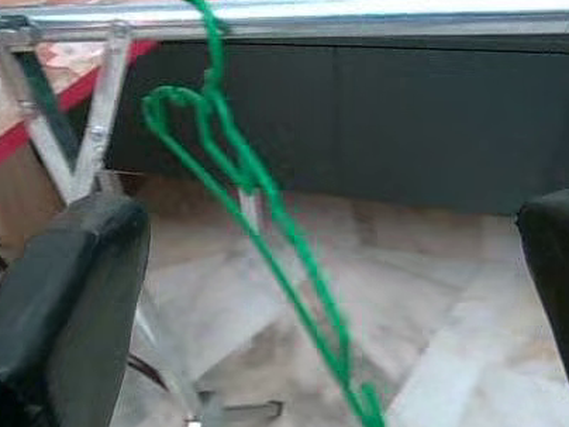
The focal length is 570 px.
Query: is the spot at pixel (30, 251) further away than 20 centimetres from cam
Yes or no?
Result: No.
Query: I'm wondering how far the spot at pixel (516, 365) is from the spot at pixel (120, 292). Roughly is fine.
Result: 113 centimetres.
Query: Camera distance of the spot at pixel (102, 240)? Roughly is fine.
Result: 7 centimetres.
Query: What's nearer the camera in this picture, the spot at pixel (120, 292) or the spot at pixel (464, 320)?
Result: The spot at pixel (120, 292).
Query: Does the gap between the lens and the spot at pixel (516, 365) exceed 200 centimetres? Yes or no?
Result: No.
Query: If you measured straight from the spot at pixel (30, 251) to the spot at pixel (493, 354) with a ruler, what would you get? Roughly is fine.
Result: 114 centimetres.
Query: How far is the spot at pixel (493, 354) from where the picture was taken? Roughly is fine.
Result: 110 centimetres.
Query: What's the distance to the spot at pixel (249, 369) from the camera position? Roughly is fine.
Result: 110 centimetres.
